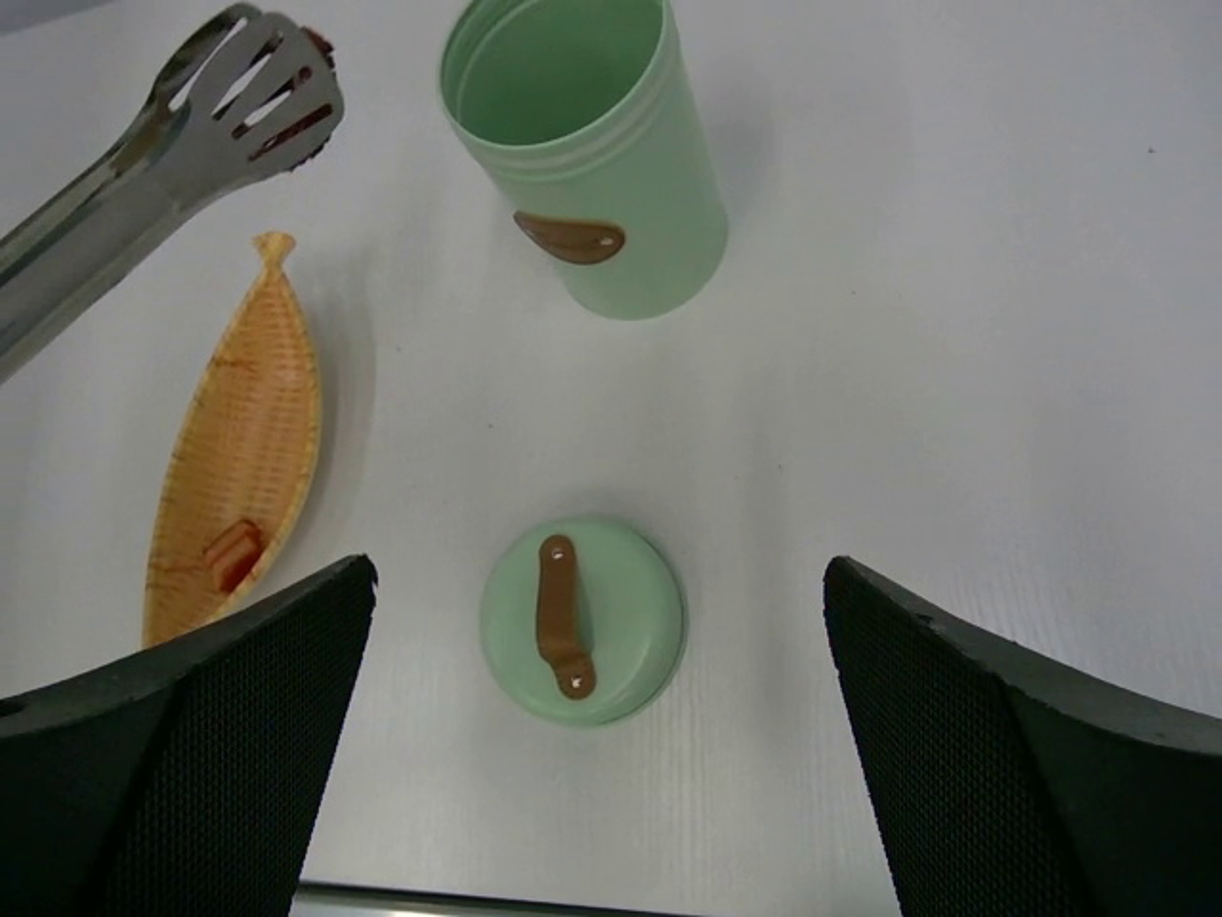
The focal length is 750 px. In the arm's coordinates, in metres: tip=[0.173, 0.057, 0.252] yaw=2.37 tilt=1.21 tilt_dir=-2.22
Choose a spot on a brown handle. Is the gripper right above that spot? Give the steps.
Brown handle: at (558, 635)
Spot straight below the gripper: (741, 651)
Error right in the image ≈ -0.081 m
Error up in the image ≈ 0.007 m
Image right, in the arm's axes = (cos(yaw), sin(yaw)) = (cos(2.37), sin(2.37)) = (-0.717, 0.697)
Image up, in the arm's axes = (-sin(yaw), cos(yaw)) = (-0.697, -0.717)
Move = error right × image right + error up × image up = -0.081 × (-0.717, 0.697) + 0.007 × (-0.697, -0.717) = (0.053, -0.061) m
Target = tip + move = (0.173, 0.057) + (0.053, -0.061) = (0.226, -0.004) m
Length of the move = √(0.053² + (-0.061)²) = 0.081 m
Lined up (within 0.02 m)? 0.081 ≥ 0.02, so no
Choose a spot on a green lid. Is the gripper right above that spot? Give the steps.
Green lid: at (625, 610)
Spot straight below the gripper: (741, 651)
Error right in the image ≈ -0.053 m
Error up in the image ≈ 0.019 m
Image right, in the arm's axes = (cos(yaw), sin(yaw)) = (cos(2.37), sin(2.37)) = (-0.717, 0.697)
Image up, in the arm's axes = (-sin(yaw), cos(yaw)) = (-0.697, -0.717)
Move = error right × image right + error up × image up = -0.053 × (-0.717, 0.697) + 0.019 × (-0.697, -0.717) = (0.025, -0.051) m
Target = tip + move = (0.173, 0.057) + (0.025, -0.051) = (0.198, 0.006) m
Length of the move = √(0.025² + (-0.051)²) = 0.057 m
Lined up (within 0.02 m)? 0.057 ≥ 0.02, so no
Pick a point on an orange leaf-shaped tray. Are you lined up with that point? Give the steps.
Orange leaf-shaped tray: at (243, 459)
Spot straight below the gripper: (741, 651)
Error right in the image ≈ -0.314 m
Error up in the image ≈ 0.125 m
Image right, in the arm's axes = (cos(yaw), sin(yaw)) = (cos(2.37), sin(2.37)) = (-0.717, 0.697)
Image up, in the arm's axes = (-sin(yaw), cos(yaw)) = (-0.697, -0.717)
Move = error right × image right + error up × image up = -0.314 × (-0.717, 0.697) + 0.125 × (-0.697, -0.717) = (0.138, -0.308) m
Target = tip + move = (0.173, 0.057) + (0.138, -0.308) = (0.311, -0.251) m
Length of the move = √(0.138² + (-0.308)²) = 0.338 m
Lined up (within 0.02 m)? 0.338 ≥ 0.02, so no
